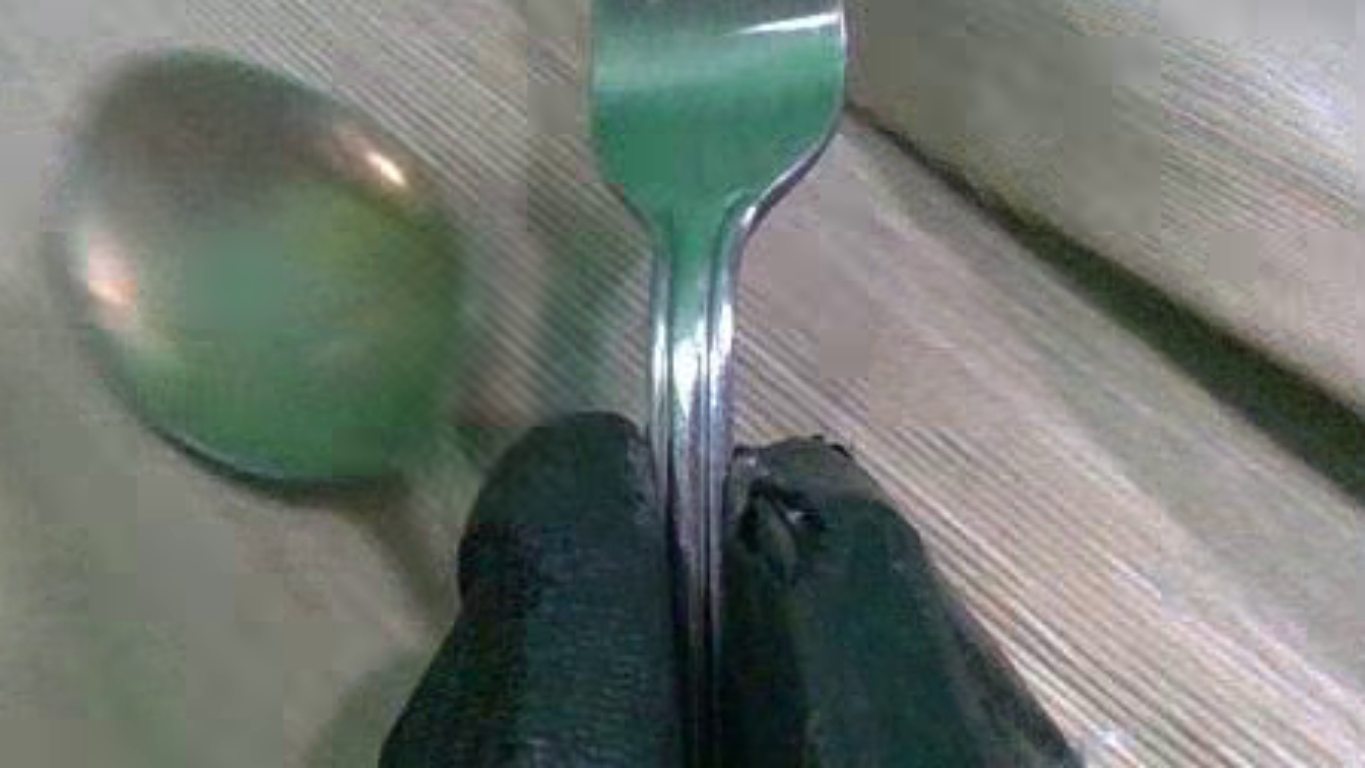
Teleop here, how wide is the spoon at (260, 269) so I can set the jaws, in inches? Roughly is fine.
~2 in
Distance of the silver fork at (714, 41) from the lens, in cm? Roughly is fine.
~11 cm
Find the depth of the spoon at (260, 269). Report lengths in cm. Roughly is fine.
~14 cm
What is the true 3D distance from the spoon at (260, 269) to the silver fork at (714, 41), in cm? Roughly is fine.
~6 cm
